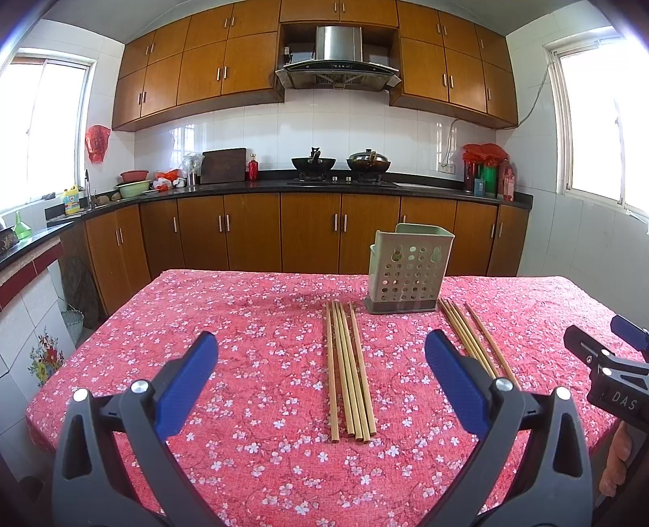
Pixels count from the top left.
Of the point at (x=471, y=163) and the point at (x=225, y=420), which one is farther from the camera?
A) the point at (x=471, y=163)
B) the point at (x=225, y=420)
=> A
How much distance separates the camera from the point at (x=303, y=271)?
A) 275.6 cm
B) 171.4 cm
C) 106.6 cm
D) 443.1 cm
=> B
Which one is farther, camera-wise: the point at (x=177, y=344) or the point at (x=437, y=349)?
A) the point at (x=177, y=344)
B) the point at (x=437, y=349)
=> A
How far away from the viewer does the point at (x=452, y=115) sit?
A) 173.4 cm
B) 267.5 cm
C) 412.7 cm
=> A
